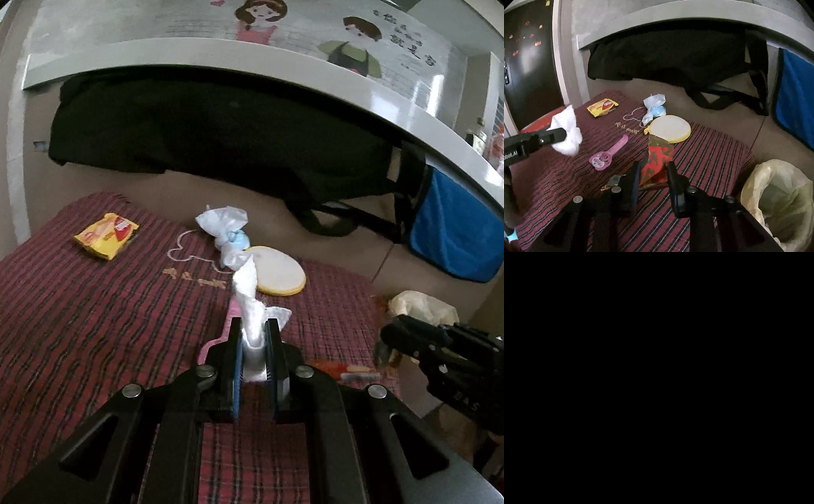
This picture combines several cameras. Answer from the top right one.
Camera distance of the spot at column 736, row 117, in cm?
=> about 27.2 centimetres
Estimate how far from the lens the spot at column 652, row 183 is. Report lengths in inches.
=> about 4.5 inches
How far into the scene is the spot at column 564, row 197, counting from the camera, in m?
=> about 0.159 metres
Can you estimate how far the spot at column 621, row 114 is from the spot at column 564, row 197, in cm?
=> about 30.7 centimetres
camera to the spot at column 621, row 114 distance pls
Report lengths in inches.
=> about 16.2 inches
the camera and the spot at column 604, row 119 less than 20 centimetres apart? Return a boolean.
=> false
